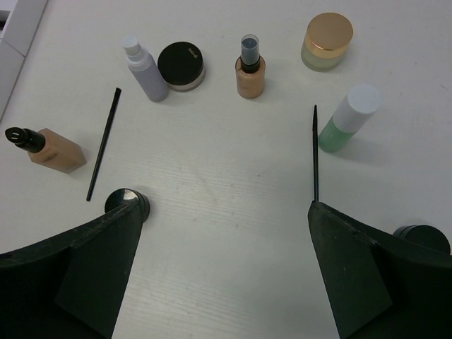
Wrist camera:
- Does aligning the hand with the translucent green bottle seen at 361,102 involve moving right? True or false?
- True
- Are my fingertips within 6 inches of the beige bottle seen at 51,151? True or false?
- False
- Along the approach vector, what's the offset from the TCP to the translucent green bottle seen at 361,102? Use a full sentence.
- Depth-wise, along the approach, the translucent green bottle seen at 361,102 lies in front of the fingers by 11.9 centimetres.
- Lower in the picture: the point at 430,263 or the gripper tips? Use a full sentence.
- The point at 430,263 is lower in the picture.
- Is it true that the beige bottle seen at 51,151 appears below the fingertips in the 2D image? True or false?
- False.
